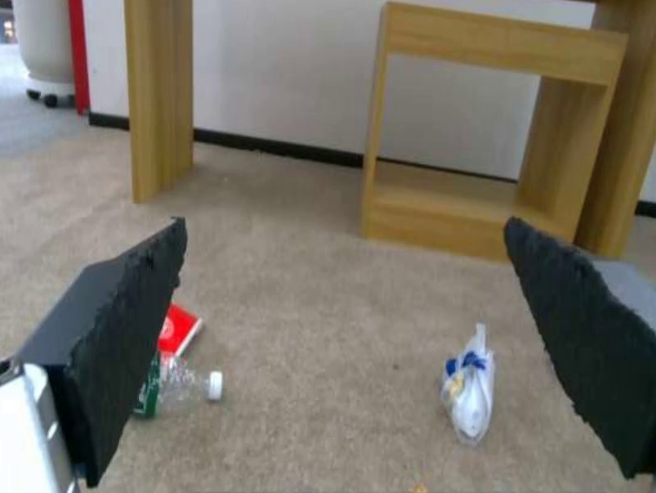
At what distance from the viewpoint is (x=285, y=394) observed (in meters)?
0.63

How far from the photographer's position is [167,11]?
1.14 m

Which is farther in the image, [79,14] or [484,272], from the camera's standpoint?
[79,14]

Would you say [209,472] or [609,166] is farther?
[609,166]

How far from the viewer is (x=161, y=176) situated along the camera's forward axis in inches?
48.02

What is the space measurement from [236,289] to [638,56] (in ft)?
3.53

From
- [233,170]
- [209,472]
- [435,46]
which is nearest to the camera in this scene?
[209,472]

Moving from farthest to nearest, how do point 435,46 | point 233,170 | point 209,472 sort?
1. point 233,170
2. point 435,46
3. point 209,472

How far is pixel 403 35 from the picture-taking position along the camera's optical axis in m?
0.98

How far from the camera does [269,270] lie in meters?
0.93

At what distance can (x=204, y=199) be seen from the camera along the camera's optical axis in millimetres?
1218

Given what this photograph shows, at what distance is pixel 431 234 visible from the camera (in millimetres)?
1107

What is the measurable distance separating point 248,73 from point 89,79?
2.304 feet

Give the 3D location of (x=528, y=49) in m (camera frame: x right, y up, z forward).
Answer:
(0.489, 0.362, 0.969)

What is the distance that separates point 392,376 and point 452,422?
12.0 centimetres

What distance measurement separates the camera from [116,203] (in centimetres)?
111.0

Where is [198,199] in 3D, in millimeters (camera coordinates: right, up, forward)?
(-403, 107, 1199)

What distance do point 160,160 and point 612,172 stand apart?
128.2 centimetres

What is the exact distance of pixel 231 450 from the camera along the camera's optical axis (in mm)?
538

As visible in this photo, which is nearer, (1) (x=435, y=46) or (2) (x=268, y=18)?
(1) (x=435, y=46)

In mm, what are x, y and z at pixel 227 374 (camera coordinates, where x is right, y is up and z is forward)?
(-167, -158, 647)

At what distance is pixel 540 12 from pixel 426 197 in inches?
32.44

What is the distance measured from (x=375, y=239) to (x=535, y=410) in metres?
0.55
